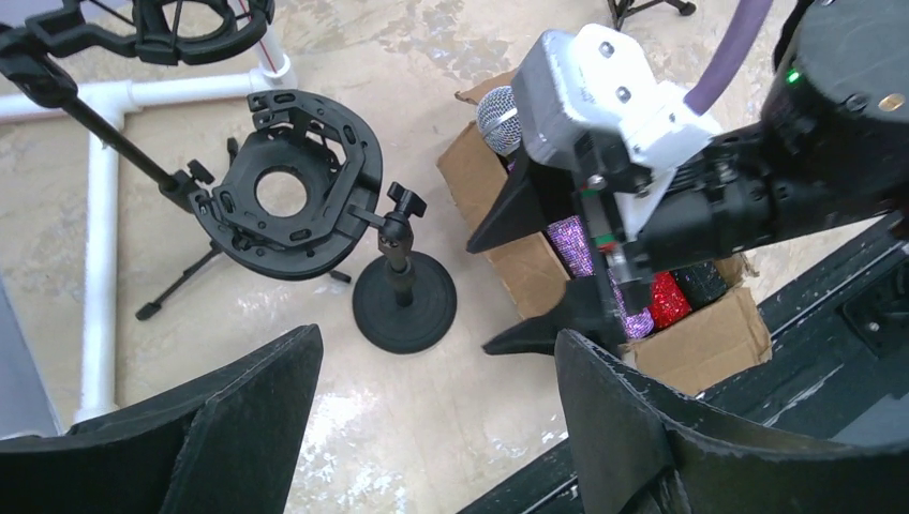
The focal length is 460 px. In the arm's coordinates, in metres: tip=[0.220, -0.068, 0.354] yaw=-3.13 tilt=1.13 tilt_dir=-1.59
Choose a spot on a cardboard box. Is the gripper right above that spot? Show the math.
Cardboard box: pixel (714, 343)
Where the gripper would land: (430, 379)
Error right in the image ≈ 0.231 m
Error up in the image ≈ 0.025 m
Image right, in the arm's axes = (cos(yaw), sin(yaw)) = (cos(-3.13), sin(-3.13)) = (-1.000, -0.012)
Image up, in the arm's axes = (-sin(yaw), cos(yaw)) = (0.012, -1.000)
Move = error right * image right + error up * image up = 0.231 * (-1.000, -0.012) + 0.025 * (0.012, -1.000) = (-0.231, -0.028) m
Target = tip + move = (0.220, -0.068) + (-0.231, -0.028) = (-0.011, -0.096) m
Length of the move = sqrt((-0.231)^2 + (-0.028)^2) = 0.233 m
Lined up (within 0.02 m)? 0.233 >= 0.02, so no
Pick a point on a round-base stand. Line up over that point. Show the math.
Round-base stand: pixel (402, 329)
Where the gripper would land: (430, 379)
Error right in the image ≈ -0.030 m
Error up in the image ≈ 0.050 m
Image right, in the arm's axes = (cos(yaw), sin(yaw)) = (cos(-3.13), sin(-3.13)) = (-1.000, -0.012)
Image up, in the arm's axes = (-sin(yaw), cos(yaw)) = (0.012, -1.000)
Move = error right * image right + error up * image up = -0.030 * (-1.000, -0.012) + 0.050 * (0.012, -1.000) = (0.031, -0.050) m
Target = tip + move = (0.220, -0.068) + (0.031, -0.050) = (0.251, -0.118) m
Length of the move = sqrt(0.031^2 + (-0.050)^2) = 0.059 m
Lined up already (within 0.02 m)? 0.059 >= 0.02, so no
